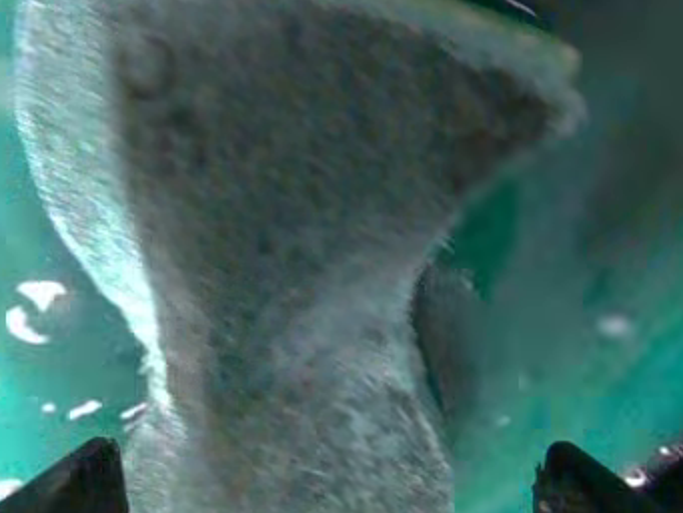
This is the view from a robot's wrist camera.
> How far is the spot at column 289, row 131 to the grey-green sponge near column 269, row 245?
16 millimetres
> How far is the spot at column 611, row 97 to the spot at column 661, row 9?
14 millimetres
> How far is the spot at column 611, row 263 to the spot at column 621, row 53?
36 millimetres
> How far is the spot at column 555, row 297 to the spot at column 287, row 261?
54 millimetres
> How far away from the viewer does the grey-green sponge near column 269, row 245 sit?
86 millimetres
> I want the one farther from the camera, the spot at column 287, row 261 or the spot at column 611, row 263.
the spot at column 611, row 263
